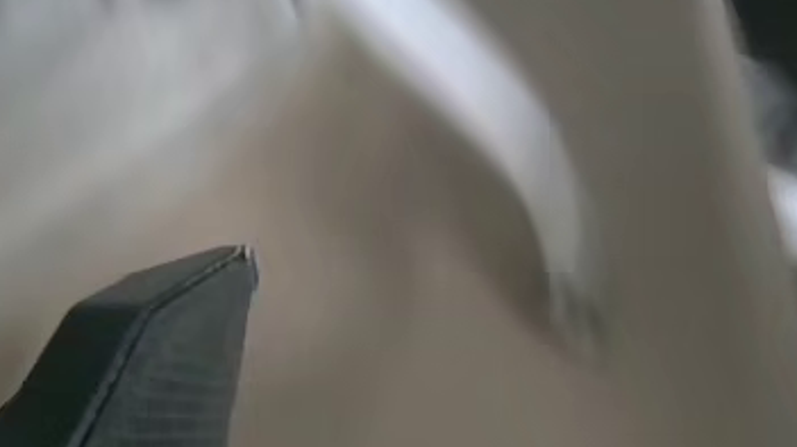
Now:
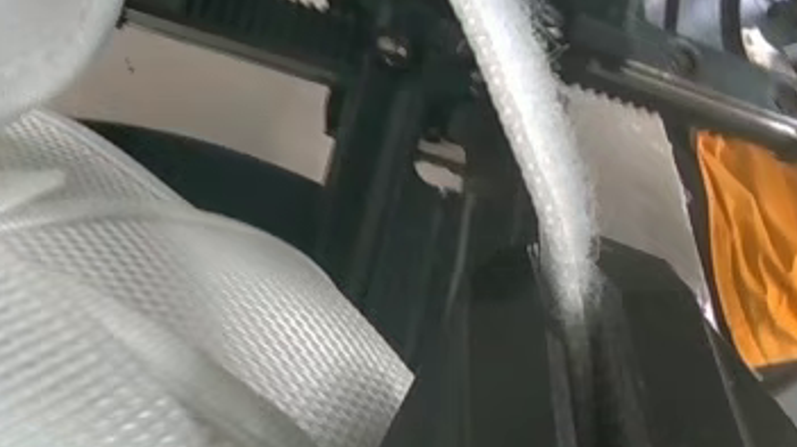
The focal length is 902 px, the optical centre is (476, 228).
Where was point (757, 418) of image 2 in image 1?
on the gripper
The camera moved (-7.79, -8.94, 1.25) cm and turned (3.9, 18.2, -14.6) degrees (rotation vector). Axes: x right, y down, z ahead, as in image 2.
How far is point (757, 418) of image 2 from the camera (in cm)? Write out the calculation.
In image 1: it moves with the camera, so can't triangulate
Estimated depth ≈ 6.5 cm
